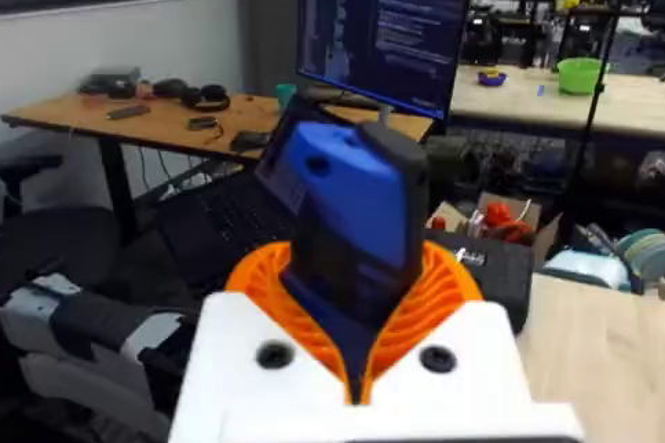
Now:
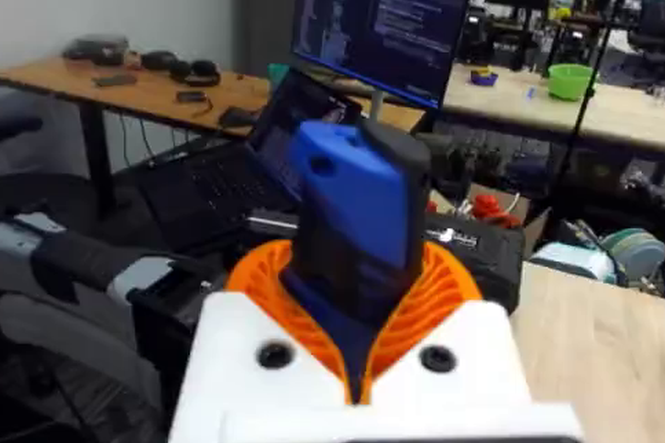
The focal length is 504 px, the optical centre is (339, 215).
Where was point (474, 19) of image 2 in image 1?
[478, 21]
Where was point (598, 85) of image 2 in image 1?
[609, 78]
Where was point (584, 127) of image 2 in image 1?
[596, 123]
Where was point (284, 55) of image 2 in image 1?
[291, 75]
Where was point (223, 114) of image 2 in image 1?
[235, 139]
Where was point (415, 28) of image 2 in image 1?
[415, 42]
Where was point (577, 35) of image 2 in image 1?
[584, 28]
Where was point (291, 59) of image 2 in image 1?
[298, 79]
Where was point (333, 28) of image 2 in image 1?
[336, 46]
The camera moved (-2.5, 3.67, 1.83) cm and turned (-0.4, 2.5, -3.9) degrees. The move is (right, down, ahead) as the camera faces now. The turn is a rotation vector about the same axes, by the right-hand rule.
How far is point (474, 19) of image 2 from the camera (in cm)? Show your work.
In image 1: (478, 21)
Lens distortion: small
Corrected for the turn = (478, 21) rotated by (0.4, -2.5, 3.9) degrees = (468, 28)
Parallax in y = 28 − 19 = 9 px, too small to triangulate
Depth by eye ≈ 265.5 cm
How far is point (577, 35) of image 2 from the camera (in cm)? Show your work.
In image 1: (584, 28)
Lens distortion: small
Corrected for the turn = (584, 28) rotated by (0.4, -2.5, 3.9) degrees = (570, 44)
Parallax in y = 44 − 35 = 9 px, too small to triangulate
Depth by eye ≈ 257.7 cm
